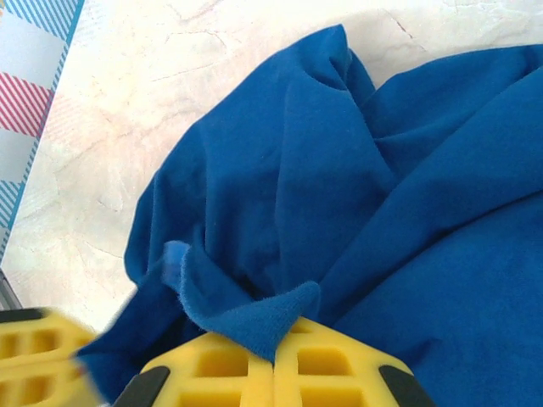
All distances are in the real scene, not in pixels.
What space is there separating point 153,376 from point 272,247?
15.7 cm

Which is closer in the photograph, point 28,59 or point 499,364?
point 499,364

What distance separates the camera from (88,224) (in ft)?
1.34

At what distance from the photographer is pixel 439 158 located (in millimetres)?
149

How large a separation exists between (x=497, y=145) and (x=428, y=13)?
0.12 m

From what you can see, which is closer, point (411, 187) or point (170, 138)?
point (411, 187)

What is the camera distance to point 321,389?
58mm

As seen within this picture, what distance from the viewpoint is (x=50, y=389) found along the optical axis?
13.0 cm

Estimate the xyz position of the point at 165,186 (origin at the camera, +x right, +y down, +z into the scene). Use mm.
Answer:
(-82, -14, 265)

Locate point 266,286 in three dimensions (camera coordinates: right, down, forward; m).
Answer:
(0.000, 0.054, 0.221)

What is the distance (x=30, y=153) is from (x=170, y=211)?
0.47 metres

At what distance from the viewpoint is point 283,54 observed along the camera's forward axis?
0.680 feet

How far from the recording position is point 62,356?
0.14m

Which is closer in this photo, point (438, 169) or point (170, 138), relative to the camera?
point (438, 169)

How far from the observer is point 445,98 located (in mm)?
171

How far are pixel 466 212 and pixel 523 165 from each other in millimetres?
28

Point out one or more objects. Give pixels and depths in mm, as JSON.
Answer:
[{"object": "t-shirt", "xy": [340, 186], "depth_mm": 175}]

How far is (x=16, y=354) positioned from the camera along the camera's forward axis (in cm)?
13.6
